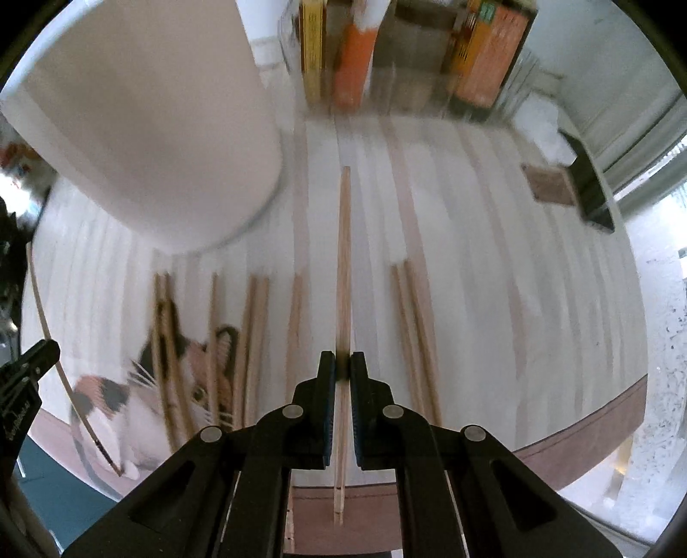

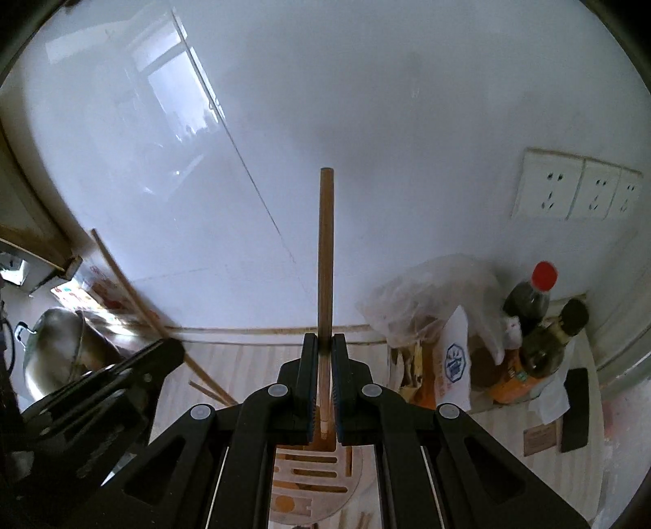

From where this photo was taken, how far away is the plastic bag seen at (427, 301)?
287 mm
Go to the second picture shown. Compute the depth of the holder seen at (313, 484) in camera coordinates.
158 mm
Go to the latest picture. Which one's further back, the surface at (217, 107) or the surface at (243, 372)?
The surface at (243, 372)
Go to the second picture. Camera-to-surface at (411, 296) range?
297 mm
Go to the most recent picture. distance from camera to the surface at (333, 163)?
191 mm
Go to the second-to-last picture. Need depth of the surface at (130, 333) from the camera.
178 mm
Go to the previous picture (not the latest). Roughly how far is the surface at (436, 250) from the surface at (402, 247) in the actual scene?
26 mm
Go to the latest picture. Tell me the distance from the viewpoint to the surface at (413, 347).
274 mm
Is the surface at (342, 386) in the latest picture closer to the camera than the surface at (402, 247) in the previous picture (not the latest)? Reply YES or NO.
YES
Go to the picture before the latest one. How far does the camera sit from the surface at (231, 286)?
185 mm
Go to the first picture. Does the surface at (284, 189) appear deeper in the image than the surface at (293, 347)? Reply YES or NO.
YES
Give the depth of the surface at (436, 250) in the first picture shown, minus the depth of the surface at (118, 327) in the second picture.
-432 mm
